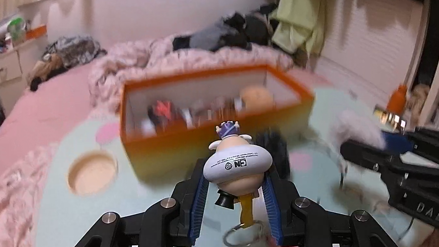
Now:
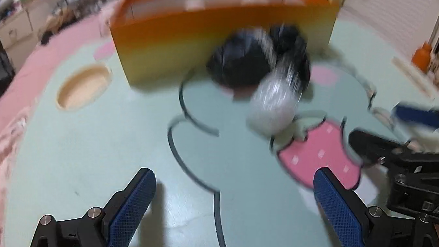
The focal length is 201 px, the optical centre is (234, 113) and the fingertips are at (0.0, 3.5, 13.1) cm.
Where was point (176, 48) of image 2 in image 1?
[180, 153]
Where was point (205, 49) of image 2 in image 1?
[203, 152]
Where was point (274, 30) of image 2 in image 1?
[260, 140]
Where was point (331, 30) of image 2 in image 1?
[310, 116]
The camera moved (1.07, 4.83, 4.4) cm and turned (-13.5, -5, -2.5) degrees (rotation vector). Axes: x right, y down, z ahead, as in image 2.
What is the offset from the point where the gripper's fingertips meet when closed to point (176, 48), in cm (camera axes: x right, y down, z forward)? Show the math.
Same point in image 1: (180, 153)
Lens distortion: too large to triangulate
Depth by eye ≈ 16.6 cm
Right of the camera ≈ -5.1 cm
Down from the camera ≈ -5.7 cm
From the fingertips = (right, down, depth) - fingertips = (-5.1, -5.7, 16.6) - (0.0, 3.5, 13.1) = (-5.1, -9.2, 3.5) cm
Is that point where the fingertips would close? no
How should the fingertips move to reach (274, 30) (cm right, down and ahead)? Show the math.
Same point in image 1: (260, 140)
Lens distortion: too large to triangulate
Depth by eye ≈ 15.2 cm
Right of the camera ≈ 3.2 cm
Down from the camera ≈ -6.7 cm
From the fingertips = (right, down, depth) - fingertips = (3.2, -6.7, 15.2) - (0.0, 3.5, 13.1) = (3.2, -10.2, 2.1) cm
Is that point where the fingertips would close? no
